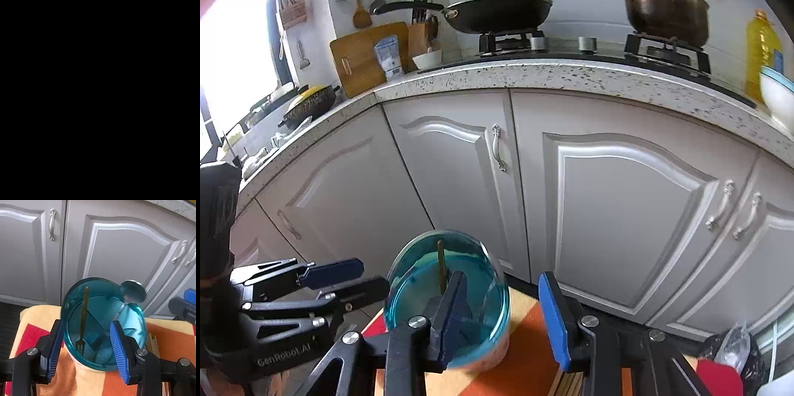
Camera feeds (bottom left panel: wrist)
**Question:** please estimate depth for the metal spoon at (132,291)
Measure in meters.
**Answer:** 0.199 meters

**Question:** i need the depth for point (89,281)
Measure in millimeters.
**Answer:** 197 millimeters

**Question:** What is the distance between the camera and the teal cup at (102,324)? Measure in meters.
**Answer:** 0.231 meters

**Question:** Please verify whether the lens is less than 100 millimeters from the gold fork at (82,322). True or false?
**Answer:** False

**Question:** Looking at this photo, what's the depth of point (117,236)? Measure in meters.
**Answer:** 0.427 meters

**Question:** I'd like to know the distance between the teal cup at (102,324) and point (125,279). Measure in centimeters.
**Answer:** 38.7 centimeters

